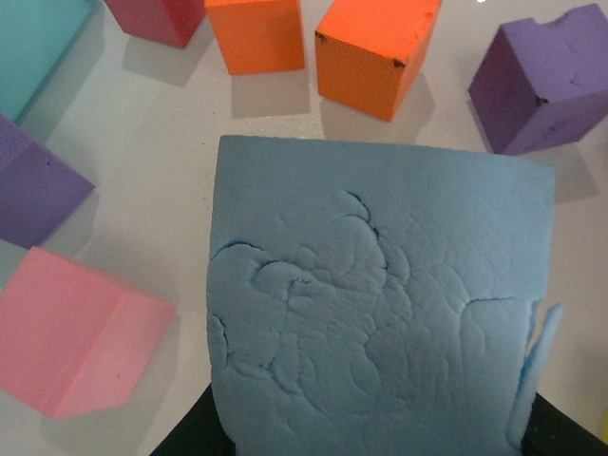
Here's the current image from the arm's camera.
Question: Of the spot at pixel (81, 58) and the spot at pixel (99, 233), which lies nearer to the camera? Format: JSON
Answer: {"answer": "spot at pixel (99, 233)"}

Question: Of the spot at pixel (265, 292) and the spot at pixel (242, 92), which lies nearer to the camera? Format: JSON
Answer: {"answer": "spot at pixel (265, 292)"}

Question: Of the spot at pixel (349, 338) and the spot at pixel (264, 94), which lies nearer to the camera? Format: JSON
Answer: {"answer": "spot at pixel (349, 338)"}

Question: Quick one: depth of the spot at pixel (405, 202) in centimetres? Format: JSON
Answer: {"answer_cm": 6.3}

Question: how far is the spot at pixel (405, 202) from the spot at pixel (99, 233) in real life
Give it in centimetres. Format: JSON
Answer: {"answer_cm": 26.0}

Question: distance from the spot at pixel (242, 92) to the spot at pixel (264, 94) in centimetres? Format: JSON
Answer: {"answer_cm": 1.8}

